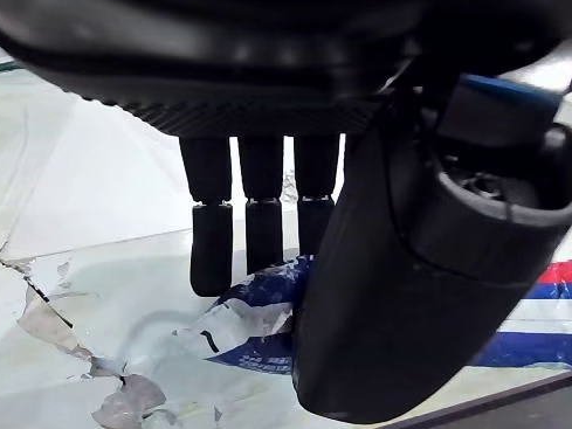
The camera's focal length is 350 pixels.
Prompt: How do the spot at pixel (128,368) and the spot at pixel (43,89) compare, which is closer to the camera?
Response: Closer: the spot at pixel (128,368)

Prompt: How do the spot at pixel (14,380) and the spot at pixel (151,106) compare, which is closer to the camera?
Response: Closer: the spot at pixel (151,106)

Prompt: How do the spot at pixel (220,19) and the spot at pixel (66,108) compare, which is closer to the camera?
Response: Closer: the spot at pixel (220,19)

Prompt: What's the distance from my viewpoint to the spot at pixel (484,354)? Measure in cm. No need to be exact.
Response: It's roughly 9 cm from the lens.

